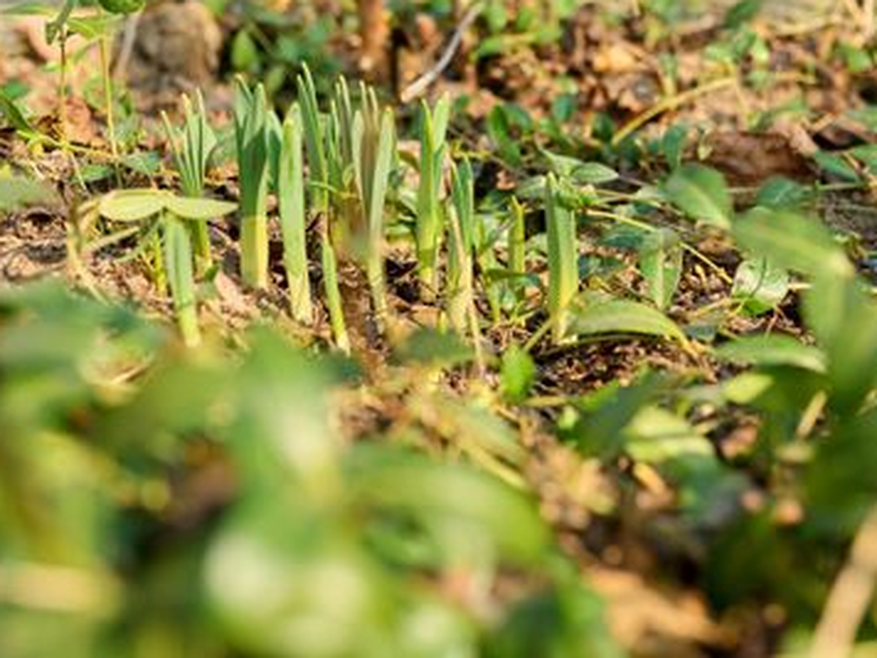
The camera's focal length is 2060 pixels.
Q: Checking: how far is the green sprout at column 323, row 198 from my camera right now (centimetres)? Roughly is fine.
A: ~74 cm
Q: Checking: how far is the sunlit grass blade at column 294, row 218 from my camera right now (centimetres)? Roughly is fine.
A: ~71 cm
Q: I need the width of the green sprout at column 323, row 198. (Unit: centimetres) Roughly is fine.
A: ~1 cm
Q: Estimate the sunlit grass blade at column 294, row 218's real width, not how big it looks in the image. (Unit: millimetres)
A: ~8 mm
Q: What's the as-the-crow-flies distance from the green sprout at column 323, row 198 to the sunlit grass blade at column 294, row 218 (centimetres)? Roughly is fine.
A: ~4 cm
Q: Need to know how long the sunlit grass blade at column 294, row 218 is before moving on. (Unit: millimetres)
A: ~73 mm
